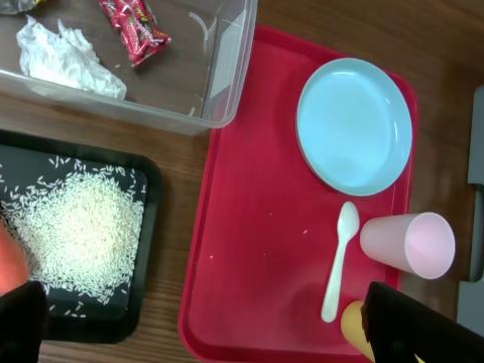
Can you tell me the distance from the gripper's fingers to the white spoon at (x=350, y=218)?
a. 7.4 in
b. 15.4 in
b.
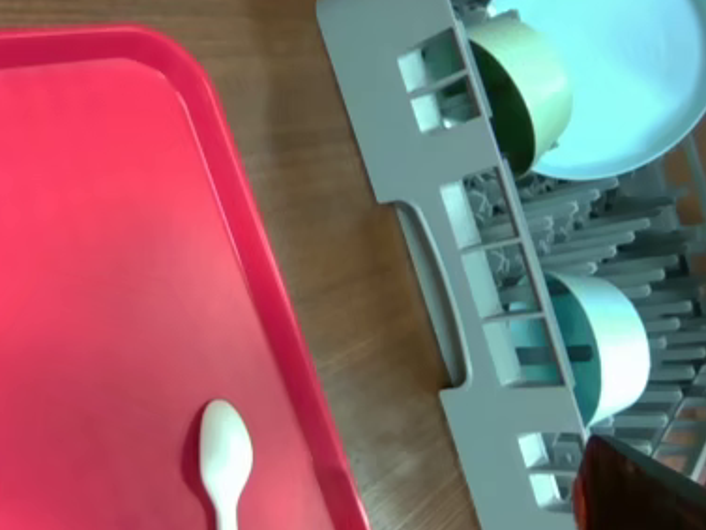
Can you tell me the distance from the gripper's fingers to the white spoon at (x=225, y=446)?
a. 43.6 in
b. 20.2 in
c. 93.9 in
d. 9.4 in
d.
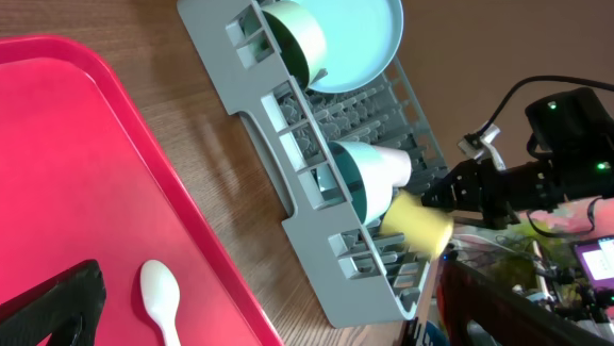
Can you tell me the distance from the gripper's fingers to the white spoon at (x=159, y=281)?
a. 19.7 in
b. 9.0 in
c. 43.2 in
b.
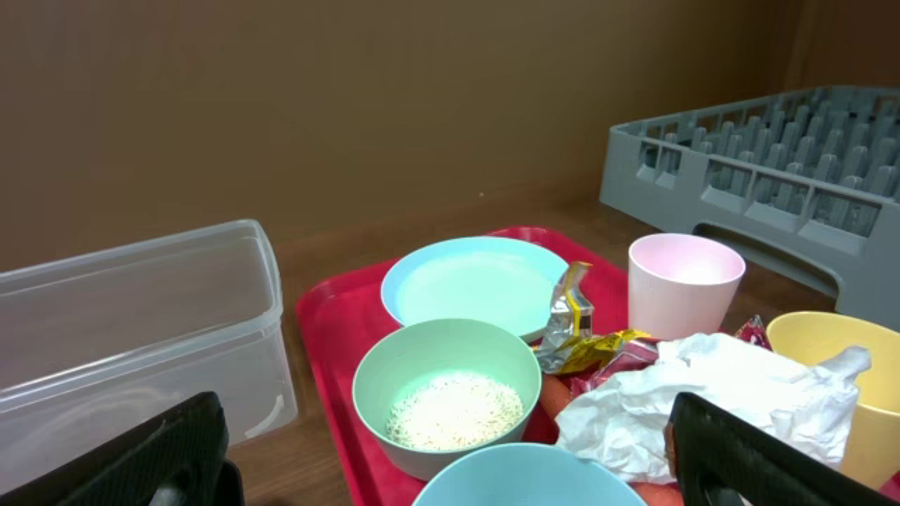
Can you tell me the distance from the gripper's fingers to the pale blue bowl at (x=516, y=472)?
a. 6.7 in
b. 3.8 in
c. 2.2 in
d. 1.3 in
a.
